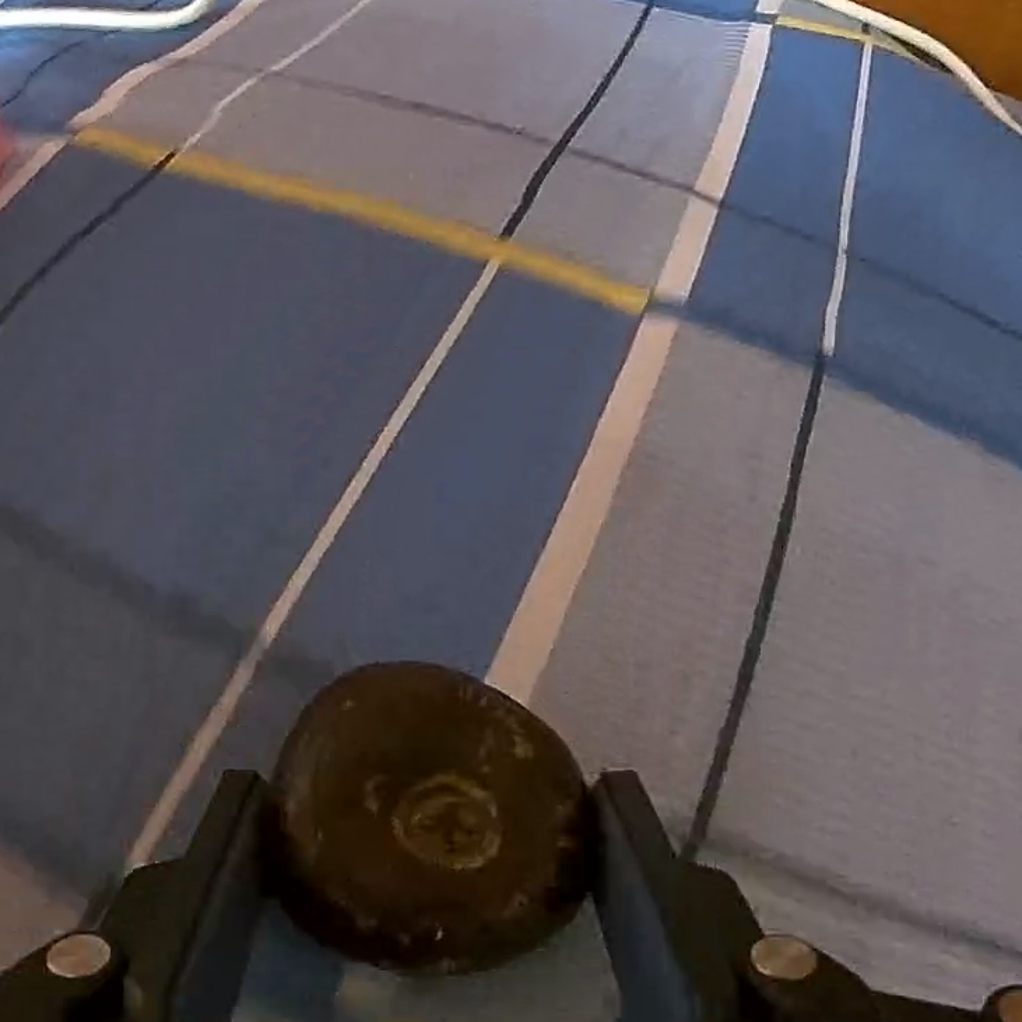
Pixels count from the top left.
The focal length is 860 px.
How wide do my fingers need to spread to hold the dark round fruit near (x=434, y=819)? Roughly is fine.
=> It measures about 4 cm.
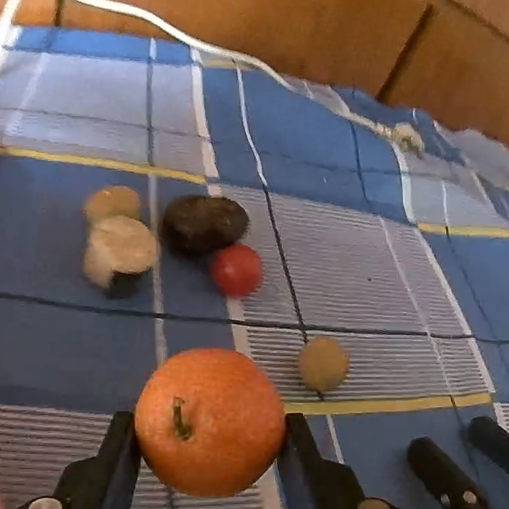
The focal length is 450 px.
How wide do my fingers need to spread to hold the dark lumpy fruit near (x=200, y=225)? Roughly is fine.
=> It measures about 5 cm.
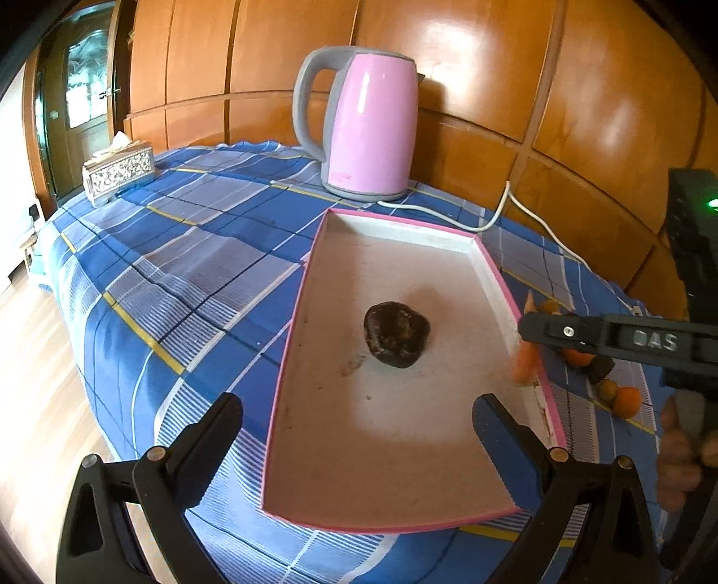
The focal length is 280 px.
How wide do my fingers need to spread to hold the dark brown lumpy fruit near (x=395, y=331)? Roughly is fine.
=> It measures about 5 cm.
